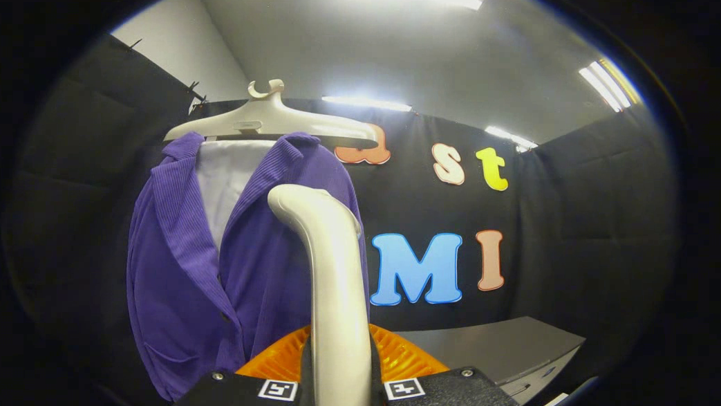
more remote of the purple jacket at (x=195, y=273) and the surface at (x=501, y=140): the surface at (x=501, y=140)
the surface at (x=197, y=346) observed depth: 7.0 inches
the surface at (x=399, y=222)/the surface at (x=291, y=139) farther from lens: the surface at (x=399, y=222)
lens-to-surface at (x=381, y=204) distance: 34.3 inches
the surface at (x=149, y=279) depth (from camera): 7.6 inches
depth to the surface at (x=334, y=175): 11.5 inches
